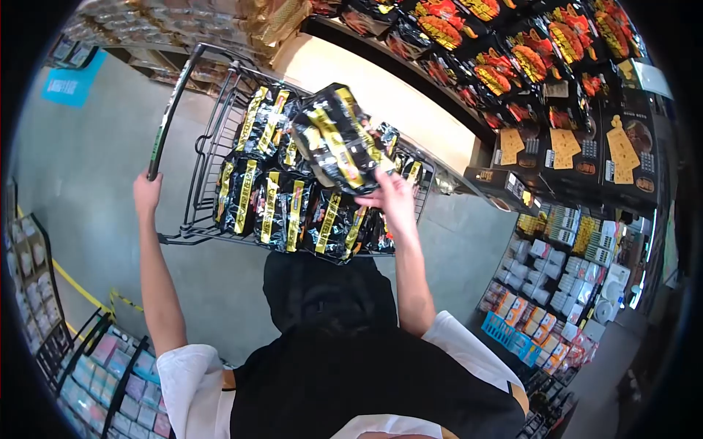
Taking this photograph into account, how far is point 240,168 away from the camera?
0.509 meters

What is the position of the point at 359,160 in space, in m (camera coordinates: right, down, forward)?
(0.019, -0.104, 0.393)

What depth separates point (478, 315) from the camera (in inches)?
79.39

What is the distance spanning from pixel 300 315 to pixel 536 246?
2.296 metres

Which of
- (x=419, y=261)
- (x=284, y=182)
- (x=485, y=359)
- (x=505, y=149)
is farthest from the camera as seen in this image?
(x=505, y=149)

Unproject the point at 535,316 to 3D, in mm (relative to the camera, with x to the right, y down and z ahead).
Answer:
(1689, 880, 1366)

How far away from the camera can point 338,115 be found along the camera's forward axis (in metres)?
0.364

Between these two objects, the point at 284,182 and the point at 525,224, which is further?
the point at 525,224

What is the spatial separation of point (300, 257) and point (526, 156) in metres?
0.773

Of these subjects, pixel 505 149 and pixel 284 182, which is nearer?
pixel 284 182

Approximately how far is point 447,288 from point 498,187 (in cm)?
141.0

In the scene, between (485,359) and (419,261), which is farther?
(419,261)

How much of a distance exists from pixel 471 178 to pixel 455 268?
4.024 ft

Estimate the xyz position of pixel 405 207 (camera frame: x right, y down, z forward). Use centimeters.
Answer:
(9.7, -2.0, 38.0)

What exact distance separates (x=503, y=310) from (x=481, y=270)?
0.490 metres

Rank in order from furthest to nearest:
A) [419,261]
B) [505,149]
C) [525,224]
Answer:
1. [525,224]
2. [505,149]
3. [419,261]

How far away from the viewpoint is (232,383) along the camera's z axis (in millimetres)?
218

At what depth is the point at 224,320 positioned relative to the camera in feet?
3.581

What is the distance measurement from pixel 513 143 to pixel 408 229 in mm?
591

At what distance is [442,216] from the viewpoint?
5.317 ft

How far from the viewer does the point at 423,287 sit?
1.285ft

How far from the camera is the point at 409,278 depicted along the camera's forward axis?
0.392 metres

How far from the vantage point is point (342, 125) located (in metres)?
0.373
